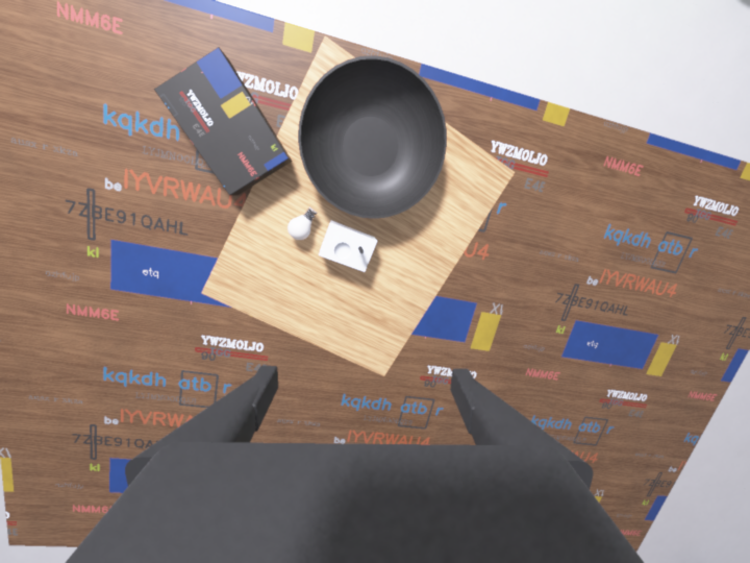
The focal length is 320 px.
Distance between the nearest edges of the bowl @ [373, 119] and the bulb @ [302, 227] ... 3 centimetres
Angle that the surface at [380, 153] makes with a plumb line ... 90 deg
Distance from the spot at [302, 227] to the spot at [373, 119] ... 16 centimetres
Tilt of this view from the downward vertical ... 17 deg
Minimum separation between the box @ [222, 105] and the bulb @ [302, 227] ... 6 centimetres
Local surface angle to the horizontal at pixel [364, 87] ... 42 deg
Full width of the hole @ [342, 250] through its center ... 2 centimetres
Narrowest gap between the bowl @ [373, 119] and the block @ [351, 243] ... 2 centimetres
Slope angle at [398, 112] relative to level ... 30 deg
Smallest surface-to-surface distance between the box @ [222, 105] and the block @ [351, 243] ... 9 centimetres
